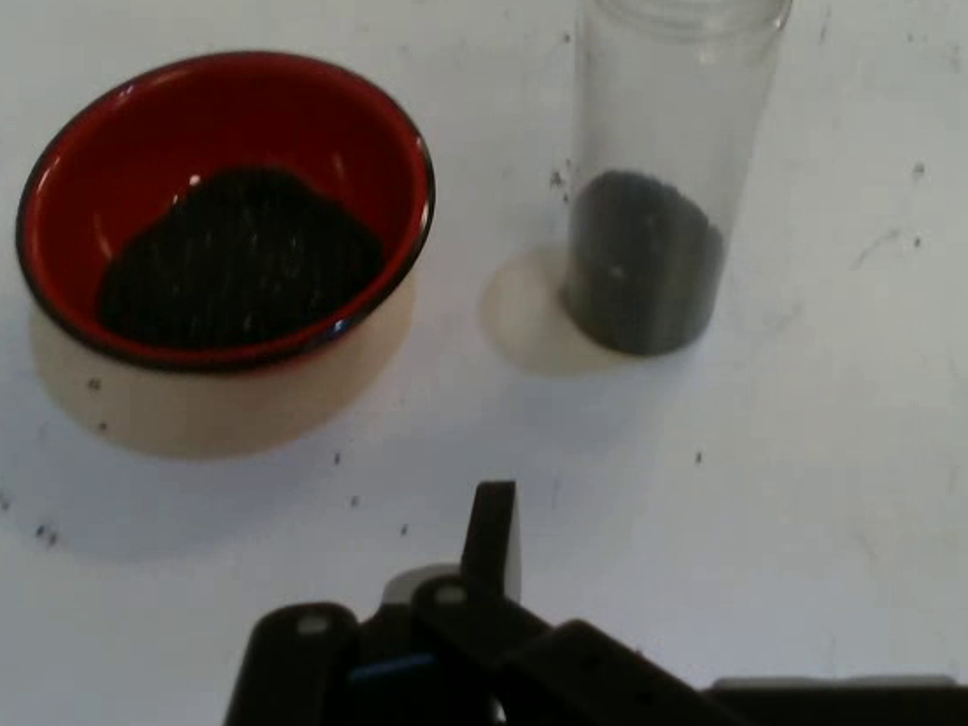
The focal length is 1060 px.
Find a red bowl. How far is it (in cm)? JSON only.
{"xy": [194, 116], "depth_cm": 44.9}
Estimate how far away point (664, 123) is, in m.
0.324
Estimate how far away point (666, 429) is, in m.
0.423
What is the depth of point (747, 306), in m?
0.449
